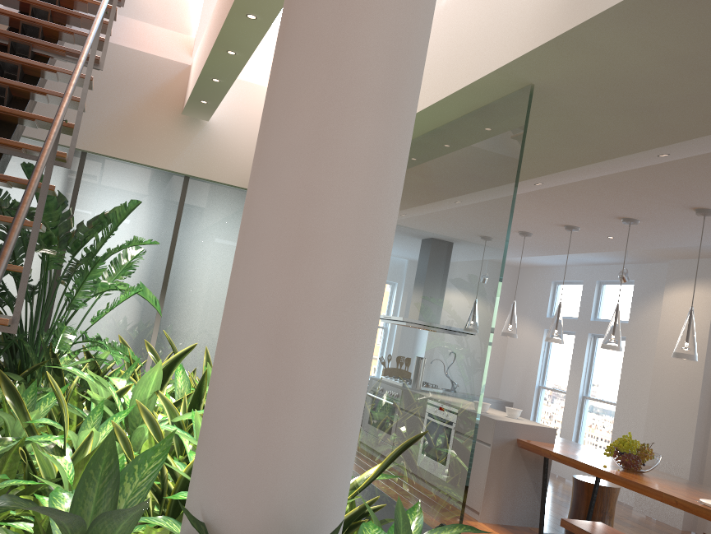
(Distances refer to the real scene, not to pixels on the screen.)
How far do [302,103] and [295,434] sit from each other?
64 cm

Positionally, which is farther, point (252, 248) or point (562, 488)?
point (562, 488)

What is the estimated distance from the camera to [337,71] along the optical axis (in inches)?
56.4

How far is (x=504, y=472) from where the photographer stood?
5.96 m

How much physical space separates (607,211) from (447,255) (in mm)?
2936

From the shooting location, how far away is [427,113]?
118 inches

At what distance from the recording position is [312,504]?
1.39 meters

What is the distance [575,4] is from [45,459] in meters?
2.29

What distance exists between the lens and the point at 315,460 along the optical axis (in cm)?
139

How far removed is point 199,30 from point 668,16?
4431 mm

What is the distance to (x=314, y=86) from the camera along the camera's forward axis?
1436 mm

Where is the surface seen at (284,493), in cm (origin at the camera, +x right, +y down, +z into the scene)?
(-13, 42, 137)

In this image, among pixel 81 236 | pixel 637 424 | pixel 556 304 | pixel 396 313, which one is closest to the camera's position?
pixel 396 313

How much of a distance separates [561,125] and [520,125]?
44 centimetres

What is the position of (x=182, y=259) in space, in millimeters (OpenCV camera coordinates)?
(-1319, -56, 5584)

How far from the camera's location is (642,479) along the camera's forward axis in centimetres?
488

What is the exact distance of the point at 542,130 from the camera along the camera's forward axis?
294 centimetres

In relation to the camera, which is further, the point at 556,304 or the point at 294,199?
the point at 556,304

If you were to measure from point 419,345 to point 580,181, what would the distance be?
227 cm

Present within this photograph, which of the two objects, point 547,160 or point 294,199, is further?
point 547,160

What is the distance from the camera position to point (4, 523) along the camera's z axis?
1.99 meters

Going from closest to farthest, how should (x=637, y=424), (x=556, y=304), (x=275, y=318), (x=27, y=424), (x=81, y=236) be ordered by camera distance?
(x=275, y=318), (x=27, y=424), (x=81, y=236), (x=637, y=424), (x=556, y=304)

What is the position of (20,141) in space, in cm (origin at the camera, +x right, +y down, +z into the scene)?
(-239, -90, 523)
